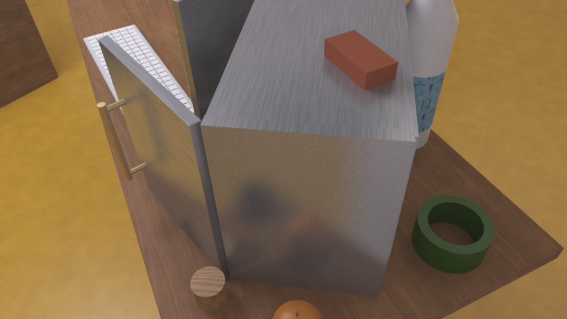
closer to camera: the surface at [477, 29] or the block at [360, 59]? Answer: the block at [360, 59]
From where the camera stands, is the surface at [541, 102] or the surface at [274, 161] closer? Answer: the surface at [274, 161]
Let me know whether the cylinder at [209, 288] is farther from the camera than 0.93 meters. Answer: nope
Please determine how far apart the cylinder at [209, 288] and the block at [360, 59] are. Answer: 0.341 meters
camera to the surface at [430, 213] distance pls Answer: 0.666 meters
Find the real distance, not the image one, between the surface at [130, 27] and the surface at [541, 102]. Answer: 1.731 meters
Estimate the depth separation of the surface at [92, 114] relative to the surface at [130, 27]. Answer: 0.859 meters
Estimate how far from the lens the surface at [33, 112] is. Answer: 2.014 meters
